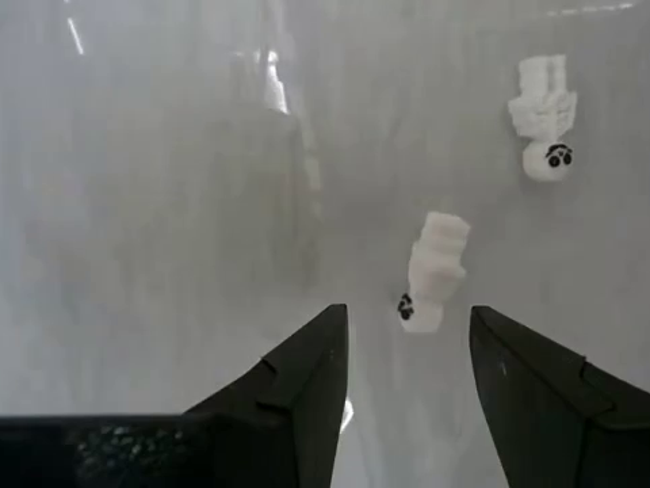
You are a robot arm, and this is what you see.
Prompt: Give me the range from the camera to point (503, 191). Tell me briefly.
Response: Looks like 12.9 centimetres.

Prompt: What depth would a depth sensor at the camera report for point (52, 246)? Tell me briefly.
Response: Around 10.9 centimetres.

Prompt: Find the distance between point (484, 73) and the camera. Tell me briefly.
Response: Roughly 12.1 centimetres.

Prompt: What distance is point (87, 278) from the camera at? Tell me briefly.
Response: Looks like 11.2 centimetres.

